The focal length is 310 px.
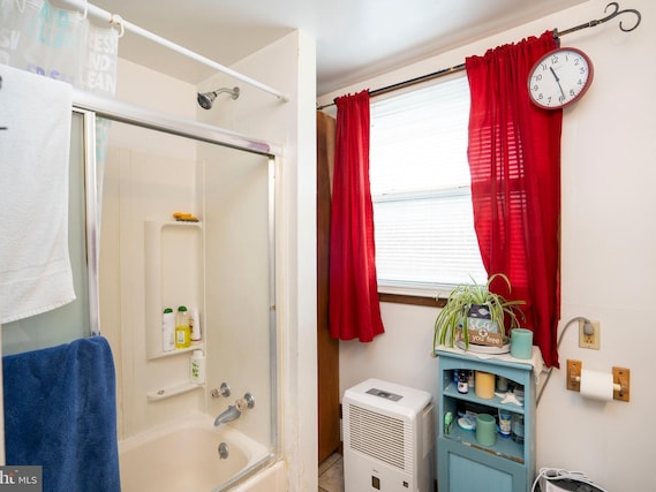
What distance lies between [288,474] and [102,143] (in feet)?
5.22

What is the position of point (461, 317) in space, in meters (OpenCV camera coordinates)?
(0.61, 0.33, 1.40)

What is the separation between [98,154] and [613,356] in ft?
6.61

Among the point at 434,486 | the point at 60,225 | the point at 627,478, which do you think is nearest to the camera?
the point at 60,225

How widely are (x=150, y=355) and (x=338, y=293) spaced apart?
112 centimetres

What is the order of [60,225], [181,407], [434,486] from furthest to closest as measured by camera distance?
[181,407] > [434,486] > [60,225]

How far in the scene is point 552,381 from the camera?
1.36m

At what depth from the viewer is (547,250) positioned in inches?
52.0

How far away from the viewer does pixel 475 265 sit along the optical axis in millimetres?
1575

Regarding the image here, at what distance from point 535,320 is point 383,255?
33.3 inches

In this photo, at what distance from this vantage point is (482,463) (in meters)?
1.28

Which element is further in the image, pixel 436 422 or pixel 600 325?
pixel 436 422

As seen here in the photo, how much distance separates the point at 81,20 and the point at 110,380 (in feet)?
3.48

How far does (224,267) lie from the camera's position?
71.4 inches

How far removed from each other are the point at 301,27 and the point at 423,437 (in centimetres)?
201

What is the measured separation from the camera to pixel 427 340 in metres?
1.70

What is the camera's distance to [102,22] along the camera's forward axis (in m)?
1.10

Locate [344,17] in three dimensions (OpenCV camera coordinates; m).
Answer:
(0.08, -1.03, 1.39)

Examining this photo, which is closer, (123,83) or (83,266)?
(83,266)

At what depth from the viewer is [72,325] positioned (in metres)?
0.88

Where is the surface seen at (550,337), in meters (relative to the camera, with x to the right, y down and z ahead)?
(0.96, 0.39, 1.31)

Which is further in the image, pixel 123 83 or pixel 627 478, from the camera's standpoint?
pixel 123 83

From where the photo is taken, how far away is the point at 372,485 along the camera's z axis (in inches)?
57.3
